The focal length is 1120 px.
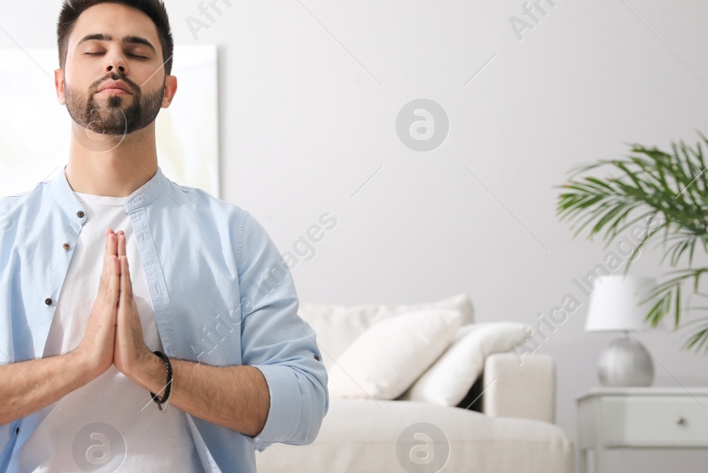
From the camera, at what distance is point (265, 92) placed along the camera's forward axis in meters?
4.26

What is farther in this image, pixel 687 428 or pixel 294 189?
pixel 294 189

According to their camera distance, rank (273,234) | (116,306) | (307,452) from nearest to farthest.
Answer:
(116,306) → (307,452) → (273,234)

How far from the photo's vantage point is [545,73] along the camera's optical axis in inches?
169

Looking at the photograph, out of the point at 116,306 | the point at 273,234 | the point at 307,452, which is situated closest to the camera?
the point at 116,306

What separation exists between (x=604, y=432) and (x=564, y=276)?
0.91 metres

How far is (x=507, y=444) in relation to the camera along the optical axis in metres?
3.08

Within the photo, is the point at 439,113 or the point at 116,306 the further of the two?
the point at 439,113

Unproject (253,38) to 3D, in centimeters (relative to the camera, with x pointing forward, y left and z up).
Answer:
(428, 38, 75)

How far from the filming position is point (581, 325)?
4.16 meters

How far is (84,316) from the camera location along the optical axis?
5.30ft

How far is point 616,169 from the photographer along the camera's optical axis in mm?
4223

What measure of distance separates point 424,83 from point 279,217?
29.3 inches

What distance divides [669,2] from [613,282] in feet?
4.19

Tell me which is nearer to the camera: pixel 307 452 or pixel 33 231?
pixel 33 231

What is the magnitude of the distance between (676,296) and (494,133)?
96 cm

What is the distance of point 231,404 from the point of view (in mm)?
1499

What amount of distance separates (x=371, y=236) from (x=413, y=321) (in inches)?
30.3

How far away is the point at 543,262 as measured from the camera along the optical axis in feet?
13.8

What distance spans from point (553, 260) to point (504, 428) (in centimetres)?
122

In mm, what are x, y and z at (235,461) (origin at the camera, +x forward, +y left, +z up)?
(1616, 173, -329)

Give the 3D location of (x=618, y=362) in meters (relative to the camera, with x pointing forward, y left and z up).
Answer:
(3.55, -0.82, -0.39)

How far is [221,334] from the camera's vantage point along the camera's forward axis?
1631mm
